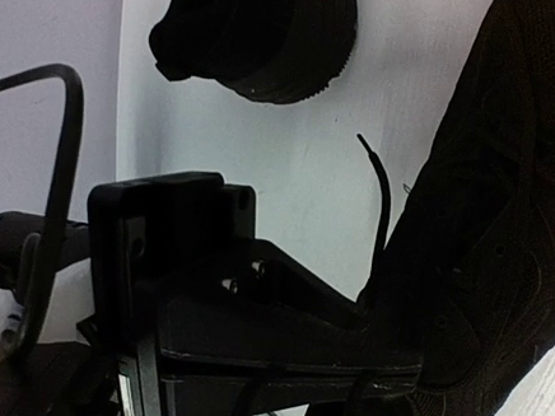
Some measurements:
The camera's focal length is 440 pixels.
The point at (491, 361) is how far from the camera, in cm? Just the number.
Answer: 14.1
Determine whether the point at (537, 89) is positioned farther from the camera than the point at (549, 400). Answer yes or no.
Answer: No.
Say the depth of the point at (472, 112). [cm] Just the number.
Answer: 14.7
Depth reading at the point at (158, 102), in cm? Just the number.
Answer: 49.3
What's the depth of the point at (453, 327) in this frame, in cm? Just the number.
Answer: 13.6
More than 9 centimetres between the camera and the point at (220, 293)? Answer yes or no.
Answer: Yes.
what is distance between the point at (472, 112) and the point at (158, 102)
[cm] Just the number.
Answer: 41.4
